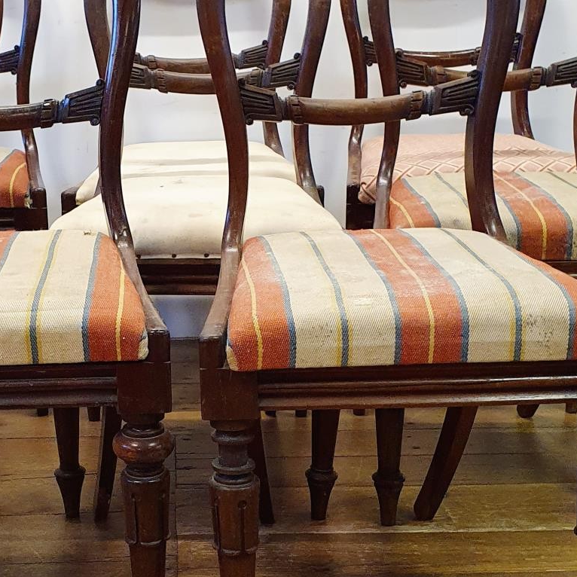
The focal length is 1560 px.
What's your best estimate of how long the plain cream seat cushion @ <200, 212> is? (Unit: metres)
=> 0.39 m, roughly.
Can you tell how far the plain cream seat cushion @ <200, 212> is from the camera? (Unit: metres)
=> 2.17 m.
Find the real distance, not the image one, between the wooden chair frame @ <395, 385> and the plain cream seat cushion @ <200, 212>. (Unit: metres)
=> Around 0.58 m.
depth of the orange and cream striped fabric @ <410, 303>
(Unit: metres)
=> The depth is 1.65 m.
